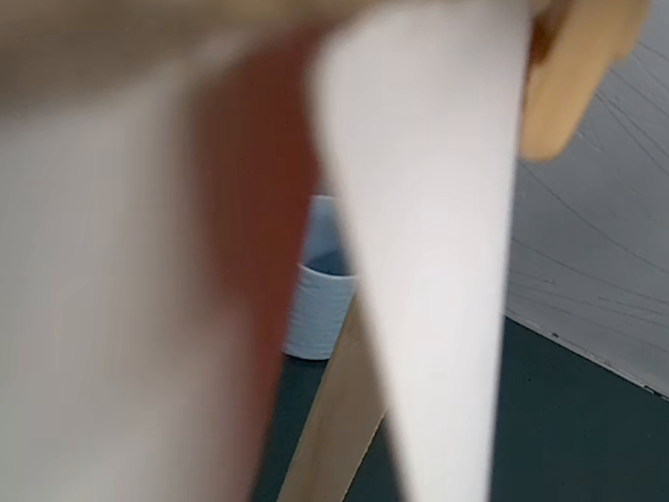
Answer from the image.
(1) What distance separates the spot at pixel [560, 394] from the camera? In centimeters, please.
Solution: That's 59.4 cm.
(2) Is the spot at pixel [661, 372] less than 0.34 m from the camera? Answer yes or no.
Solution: no
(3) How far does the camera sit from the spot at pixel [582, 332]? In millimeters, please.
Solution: The depth is 698 mm.
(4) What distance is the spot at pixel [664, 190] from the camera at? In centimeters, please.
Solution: Close to 57.8 cm.
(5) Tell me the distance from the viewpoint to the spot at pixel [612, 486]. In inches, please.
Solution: Roughly 21.2 in.
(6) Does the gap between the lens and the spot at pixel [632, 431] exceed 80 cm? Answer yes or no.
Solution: no
